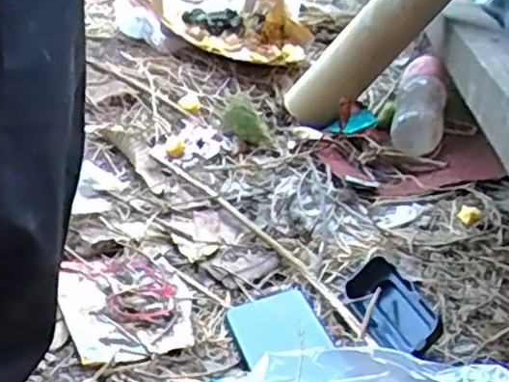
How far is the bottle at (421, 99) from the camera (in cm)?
90.5
